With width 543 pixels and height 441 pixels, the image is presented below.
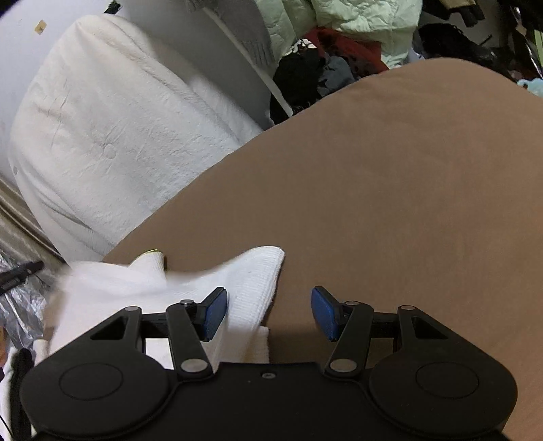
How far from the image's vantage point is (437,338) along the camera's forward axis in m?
0.066

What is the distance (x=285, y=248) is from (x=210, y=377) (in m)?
0.162

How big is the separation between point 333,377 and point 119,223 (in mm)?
655

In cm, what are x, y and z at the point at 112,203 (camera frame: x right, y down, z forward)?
(-39.1, -8.8, 55.0)

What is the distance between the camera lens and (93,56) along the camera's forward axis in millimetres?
371

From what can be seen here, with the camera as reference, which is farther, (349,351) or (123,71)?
(123,71)

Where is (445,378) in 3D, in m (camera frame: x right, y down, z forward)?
(0.045, 0.035, 0.044)

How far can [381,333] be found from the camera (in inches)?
3.49

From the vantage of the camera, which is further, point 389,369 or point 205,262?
point 205,262

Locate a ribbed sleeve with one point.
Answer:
[261, 282]

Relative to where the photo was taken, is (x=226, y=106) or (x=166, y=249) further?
(x=226, y=106)

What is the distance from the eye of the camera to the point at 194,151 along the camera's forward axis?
1.831 feet

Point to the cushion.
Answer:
(112,136)

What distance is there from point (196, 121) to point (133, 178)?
208 mm

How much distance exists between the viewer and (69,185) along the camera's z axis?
497 millimetres

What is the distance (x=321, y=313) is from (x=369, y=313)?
1.32 inches

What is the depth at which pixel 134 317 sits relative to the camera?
0.262 ft

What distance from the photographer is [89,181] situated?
51.4 cm

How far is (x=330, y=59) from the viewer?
1.727 ft
